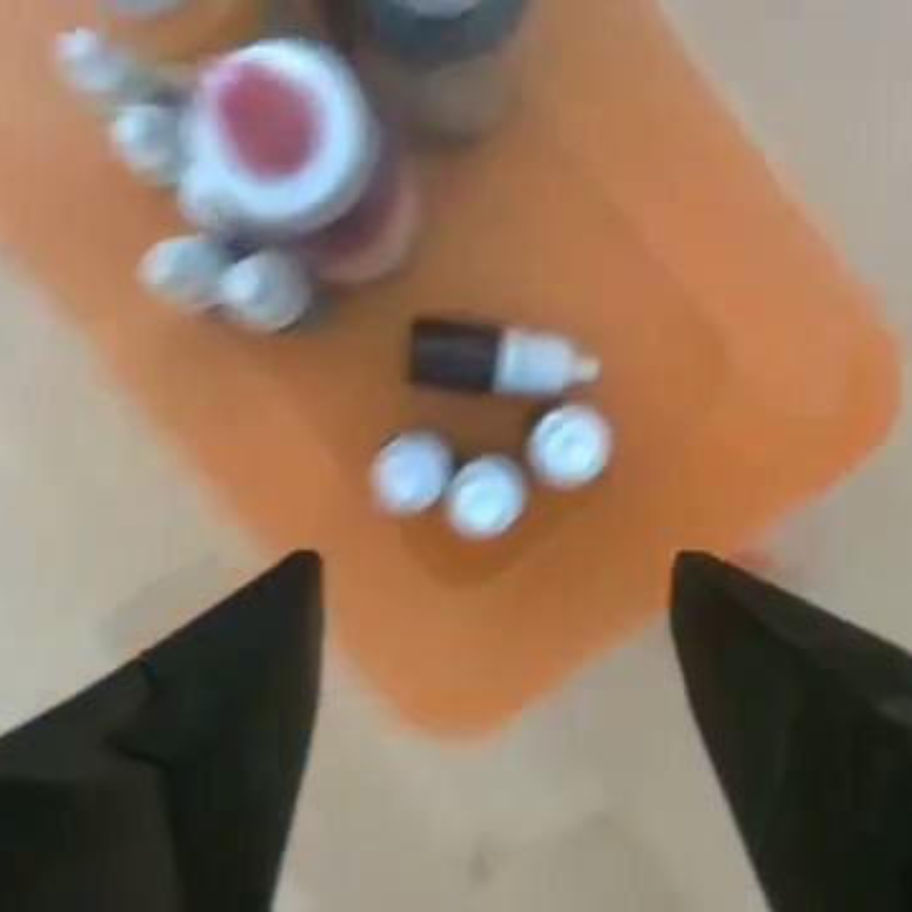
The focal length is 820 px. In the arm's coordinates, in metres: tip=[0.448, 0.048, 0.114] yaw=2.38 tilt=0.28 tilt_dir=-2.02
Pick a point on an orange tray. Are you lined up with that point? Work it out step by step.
Orange tray: at (784, 381)
Spot straight below the gripper: (517, 506)
Error right in the picture ≈ 0.073 m
Error up in the picture ≈ 0.029 m
Picture right, in the arm's axes = (cos(yaw), sin(yaw)) = (cos(2.38), sin(2.38)) = (-0.724, 0.690)
Picture up, in the arm's axes = (-sin(yaw), cos(yaw)) = (-0.690, -0.724)
Move = error right × picture right + error up × picture up = 0.073 × (-0.724, 0.690) + 0.029 × (-0.690, -0.724) = (-0.073, 0.029) m
Target = tip + move = (0.448, 0.048) + (-0.073, 0.029) = (0.375, 0.077) m
Length of the move = √((-0.073)² + 0.029²) = 0.079 m
Lined up (within 0.02 m)? 0.079 ≥ 0.02, so no
